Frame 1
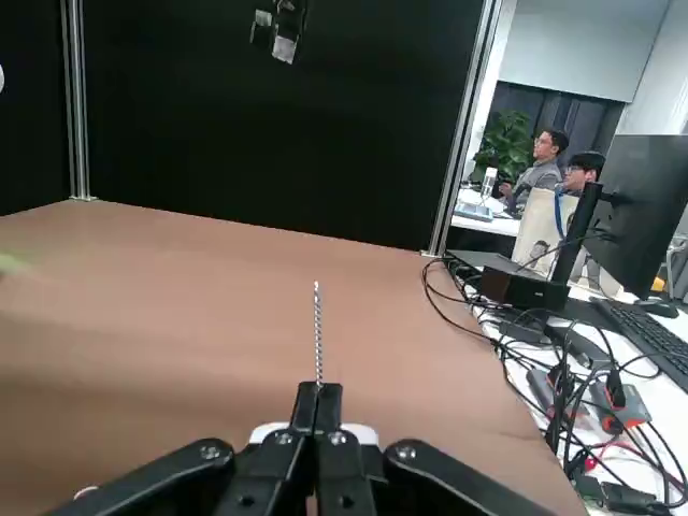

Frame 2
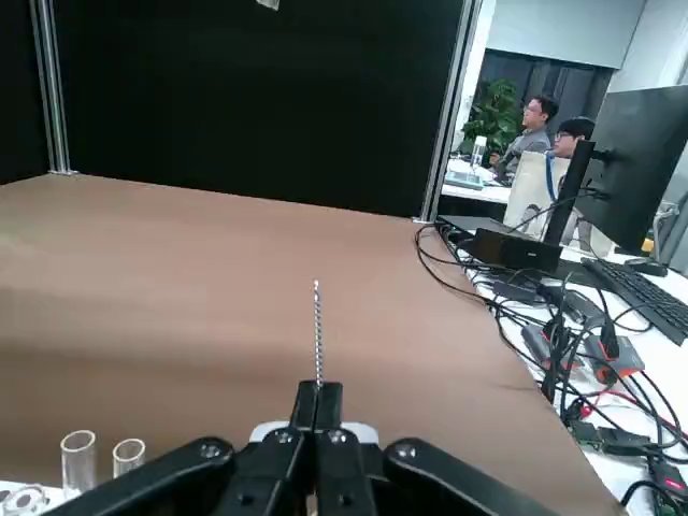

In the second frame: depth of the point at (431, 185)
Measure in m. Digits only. 1.279
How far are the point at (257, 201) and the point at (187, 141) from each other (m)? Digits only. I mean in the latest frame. 0.278
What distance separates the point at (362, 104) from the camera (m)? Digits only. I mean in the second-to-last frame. 1.208
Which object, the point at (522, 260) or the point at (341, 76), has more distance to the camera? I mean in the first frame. point at (522, 260)
